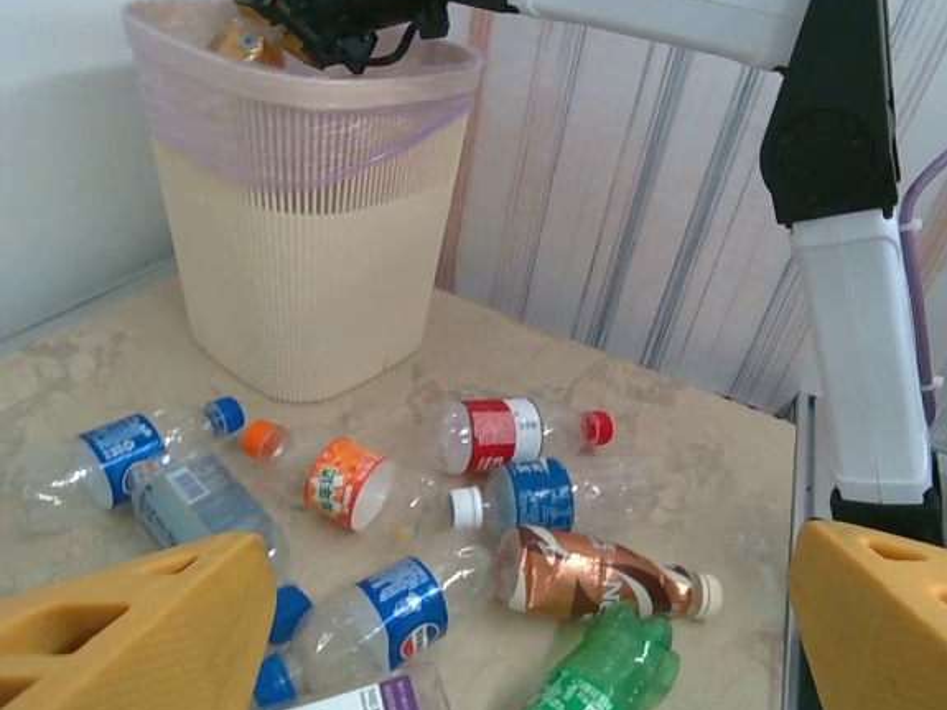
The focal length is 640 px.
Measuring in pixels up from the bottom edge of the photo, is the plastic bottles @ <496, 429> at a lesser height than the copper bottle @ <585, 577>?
no
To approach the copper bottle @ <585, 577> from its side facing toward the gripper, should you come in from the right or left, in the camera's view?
left
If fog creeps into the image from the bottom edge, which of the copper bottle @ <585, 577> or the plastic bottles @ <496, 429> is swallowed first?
the copper bottle
